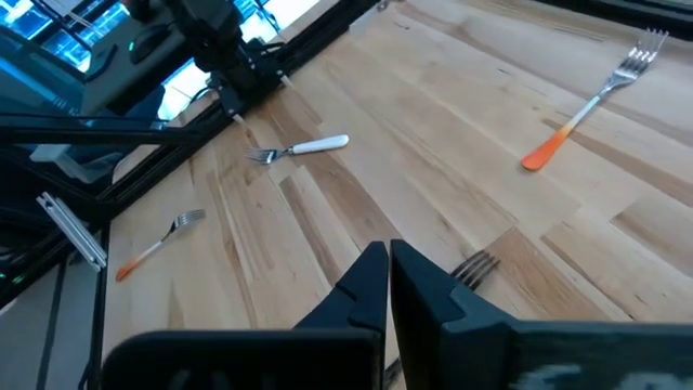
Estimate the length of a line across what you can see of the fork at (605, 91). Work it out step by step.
Physical span ≈ 19.2 cm
Endpoints: (529, 171), (664, 31)
Apparent span = √((664 − 529)² + (171 − 31)²) = 194 px
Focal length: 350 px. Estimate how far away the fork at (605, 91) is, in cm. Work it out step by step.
Distance from the camera = focal length × physical span ÷ apparent span = 350 × 19.2 ÷ 194 = 34.6 cm
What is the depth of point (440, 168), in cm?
37.3
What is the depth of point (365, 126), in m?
0.46
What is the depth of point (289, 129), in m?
0.54
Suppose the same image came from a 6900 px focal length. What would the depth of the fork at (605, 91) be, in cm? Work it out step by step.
Distance from the camera = focal length × physical span ÷ apparent span = 6900 × 19.2 ÷ 194 = 682.9 cm
